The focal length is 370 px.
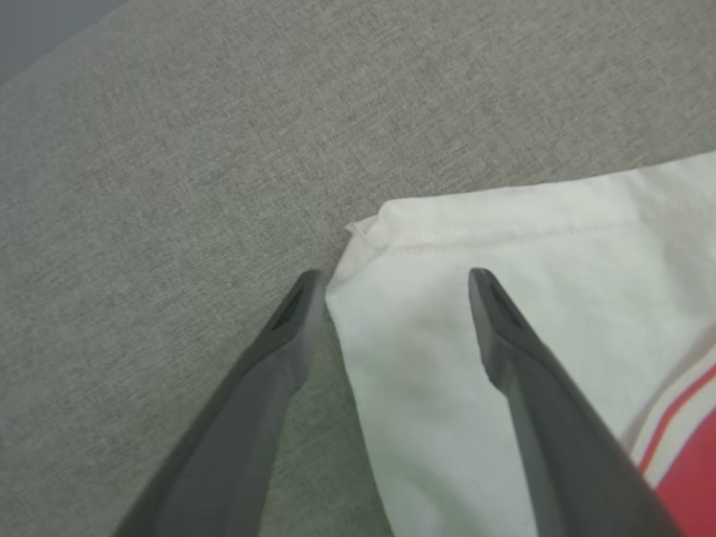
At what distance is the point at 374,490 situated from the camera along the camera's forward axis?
0.385 ft

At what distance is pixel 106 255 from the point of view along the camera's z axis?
0.13 meters

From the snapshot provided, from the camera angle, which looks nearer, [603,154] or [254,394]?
[254,394]

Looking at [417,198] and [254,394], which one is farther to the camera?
[417,198]

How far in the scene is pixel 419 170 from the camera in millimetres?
123

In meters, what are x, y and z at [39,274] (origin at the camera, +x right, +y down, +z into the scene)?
(-0.114, 0.002, 0.134)

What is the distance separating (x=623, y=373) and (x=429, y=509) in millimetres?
75

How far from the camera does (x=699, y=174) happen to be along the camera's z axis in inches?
4.44

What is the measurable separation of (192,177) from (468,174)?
9.6 cm

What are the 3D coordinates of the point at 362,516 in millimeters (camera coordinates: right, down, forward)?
(2, 79, 117)

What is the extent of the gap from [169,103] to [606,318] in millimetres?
171

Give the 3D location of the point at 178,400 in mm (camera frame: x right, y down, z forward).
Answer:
(-59, 44, 124)

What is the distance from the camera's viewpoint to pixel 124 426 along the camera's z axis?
0.412 feet

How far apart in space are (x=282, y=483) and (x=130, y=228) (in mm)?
101

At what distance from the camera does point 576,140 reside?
118 mm

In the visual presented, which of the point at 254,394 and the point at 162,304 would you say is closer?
the point at 254,394

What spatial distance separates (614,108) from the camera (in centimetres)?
11.8

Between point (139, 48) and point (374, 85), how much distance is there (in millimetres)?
95

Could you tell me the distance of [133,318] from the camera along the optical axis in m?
0.13

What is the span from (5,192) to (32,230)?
21 mm

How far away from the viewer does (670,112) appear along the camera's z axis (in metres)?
0.12
